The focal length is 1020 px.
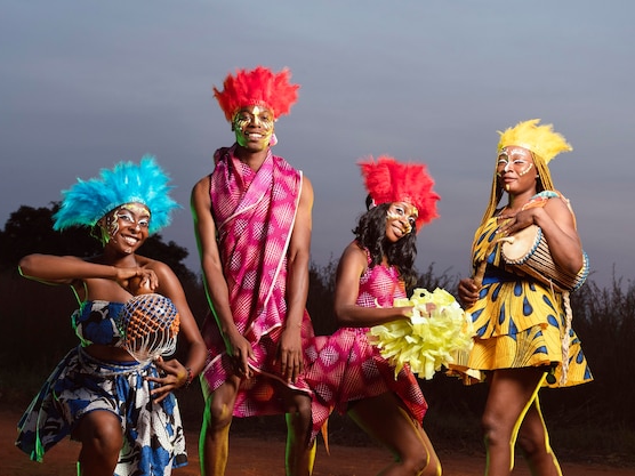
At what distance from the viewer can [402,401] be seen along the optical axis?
16.6 ft

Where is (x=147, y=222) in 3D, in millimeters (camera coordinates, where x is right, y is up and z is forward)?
(-777, 73, 4682)

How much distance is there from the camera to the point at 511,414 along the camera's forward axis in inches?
193

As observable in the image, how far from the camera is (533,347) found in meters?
4.94

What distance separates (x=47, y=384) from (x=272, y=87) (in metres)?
1.93

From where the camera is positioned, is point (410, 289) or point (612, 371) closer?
point (410, 289)

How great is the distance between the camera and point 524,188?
5.29m

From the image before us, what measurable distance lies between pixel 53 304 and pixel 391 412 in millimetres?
9832

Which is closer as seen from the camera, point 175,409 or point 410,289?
point 175,409

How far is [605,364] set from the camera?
10882 mm

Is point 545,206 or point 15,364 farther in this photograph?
point 15,364

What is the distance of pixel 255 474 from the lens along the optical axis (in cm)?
770

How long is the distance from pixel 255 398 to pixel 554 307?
1587mm

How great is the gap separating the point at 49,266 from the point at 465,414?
7.28 m

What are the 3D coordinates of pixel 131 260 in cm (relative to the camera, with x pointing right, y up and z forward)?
(-85, -10, 465)

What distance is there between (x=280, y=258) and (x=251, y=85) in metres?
0.93

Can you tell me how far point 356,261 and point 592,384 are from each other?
646 centimetres

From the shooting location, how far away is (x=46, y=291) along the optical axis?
14.4 metres

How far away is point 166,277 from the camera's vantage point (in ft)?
15.3

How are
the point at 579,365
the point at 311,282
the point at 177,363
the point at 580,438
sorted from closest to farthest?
the point at 177,363
the point at 579,365
the point at 580,438
the point at 311,282

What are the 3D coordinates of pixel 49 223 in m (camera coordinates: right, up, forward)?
(-5.07, 0.28, 19.33)

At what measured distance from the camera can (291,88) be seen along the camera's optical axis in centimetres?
549

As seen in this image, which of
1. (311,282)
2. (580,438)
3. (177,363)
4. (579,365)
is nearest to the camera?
(177,363)
